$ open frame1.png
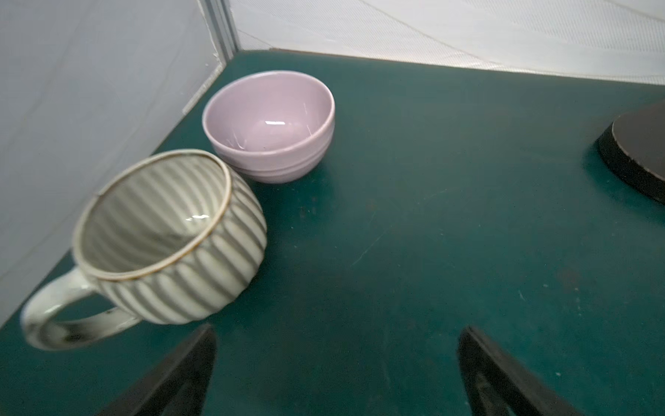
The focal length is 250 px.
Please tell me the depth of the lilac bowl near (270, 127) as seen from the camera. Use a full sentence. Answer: Along the camera's viewing axis, the lilac bowl near (270, 127) is 26.7 centimeters out.
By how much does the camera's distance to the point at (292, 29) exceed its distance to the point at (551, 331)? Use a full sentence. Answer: Depth-wise, the point at (292, 29) exceeds the point at (551, 331) by 22.1 centimeters.
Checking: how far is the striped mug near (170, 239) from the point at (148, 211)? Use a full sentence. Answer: The point at (148, 211) lies at a distance from the striped mug near (170, 239) of about 2.4 centimeters.
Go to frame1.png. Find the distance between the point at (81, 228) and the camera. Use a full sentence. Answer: Looking through the camera, the point at (81, 228) is about 14.4 centimeters away.
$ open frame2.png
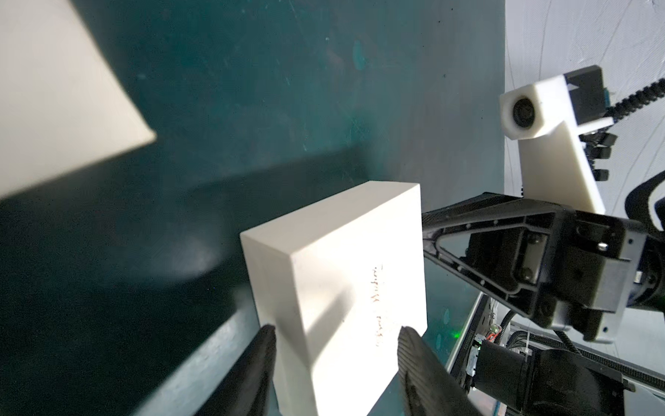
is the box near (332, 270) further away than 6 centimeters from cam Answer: yes
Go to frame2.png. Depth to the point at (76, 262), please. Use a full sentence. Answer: The distance from the camera to the point at (76, 262) is 7.1 centimeters.
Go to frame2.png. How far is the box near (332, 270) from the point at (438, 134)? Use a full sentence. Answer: In the real scene, the box near (332, 270) and the point at (438, 134) are separated by 18.4 centimeters, point to point.
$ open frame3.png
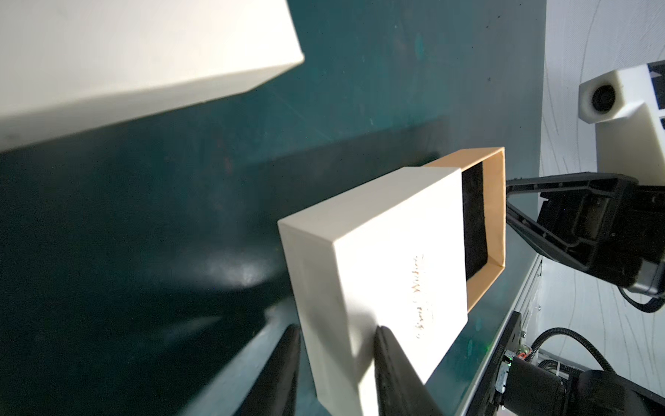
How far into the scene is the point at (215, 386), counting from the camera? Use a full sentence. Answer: The camera depth at the point at (215, 386) is 9.3 centimeters.
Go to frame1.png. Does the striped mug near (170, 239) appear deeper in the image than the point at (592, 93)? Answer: no
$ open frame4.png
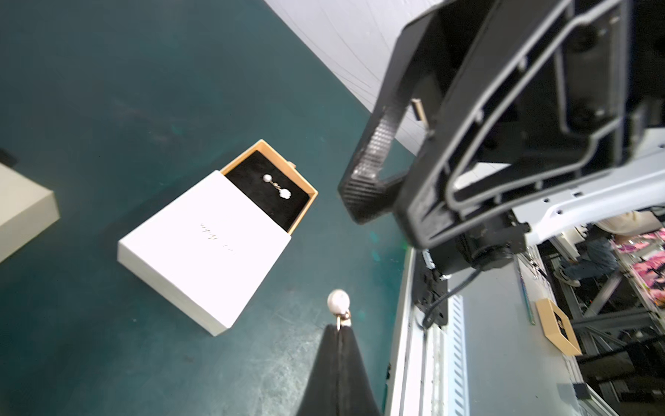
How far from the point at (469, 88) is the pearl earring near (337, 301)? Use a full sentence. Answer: Taking depth into account, the pearl earring near (337, 301) and the point at (469, 88) are 7.9 centimeters apart.
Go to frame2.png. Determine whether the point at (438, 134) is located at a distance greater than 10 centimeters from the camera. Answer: yes
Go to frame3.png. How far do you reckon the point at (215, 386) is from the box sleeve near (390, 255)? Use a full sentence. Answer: The distance from the point at (215, 386) to the box sleeve near (390, 255) is 7.8 centimeters.
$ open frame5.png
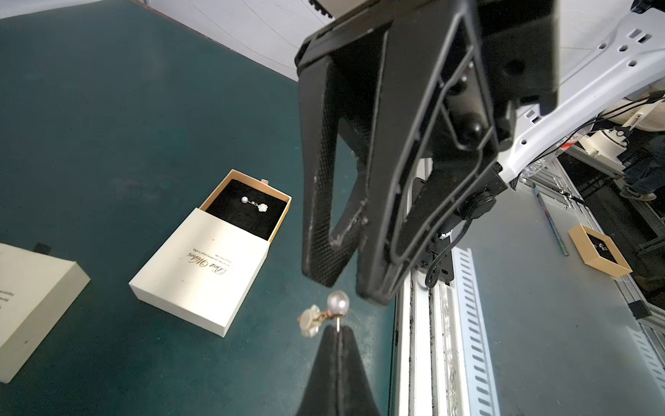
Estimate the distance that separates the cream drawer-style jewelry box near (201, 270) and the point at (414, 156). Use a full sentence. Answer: The cream drawer-style jewelry box near (201, 270) and the point at (414, 156) are 23.3 centimeters apart.
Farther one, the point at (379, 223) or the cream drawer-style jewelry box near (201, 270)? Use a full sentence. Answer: Of the point at (379, 223) and the cream drawer-style jewelry box near (201, 270), the camera is farther from the cream drawer-style jewelry box near (201, 270).
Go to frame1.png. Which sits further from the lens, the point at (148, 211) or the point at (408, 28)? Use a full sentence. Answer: When the point at (408, 28) and the point at (148, 211) are compared by camera distance, the farther is the point at (408, 28).
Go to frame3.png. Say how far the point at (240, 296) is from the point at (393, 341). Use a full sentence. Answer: distance from the point at (240, 296) to the point at (393, 341) is roughly 5.7 centimeters
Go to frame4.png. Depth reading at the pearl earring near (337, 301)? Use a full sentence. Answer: Measured from the camera, the pearl earring near (337, 301) is 9.6 centimeters away.
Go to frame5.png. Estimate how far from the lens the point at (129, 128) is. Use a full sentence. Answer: Looking through the camera, the point at (129, 128) is about 35.2 centimeters away.
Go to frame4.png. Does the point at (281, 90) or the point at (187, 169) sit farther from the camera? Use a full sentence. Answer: Looking at the point at (281, 90) and the point at (187, 169), the one further back is the point at (281, 90).
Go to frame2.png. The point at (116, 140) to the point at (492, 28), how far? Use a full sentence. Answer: A string stretched from the point at (116, 140) to the point at (492, 28) would measure 41.3 centimeters.
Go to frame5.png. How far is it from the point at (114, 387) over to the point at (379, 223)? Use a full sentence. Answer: The distance from the point at (114, 387) to the point at (379, 223) is 26.4 centimeters.
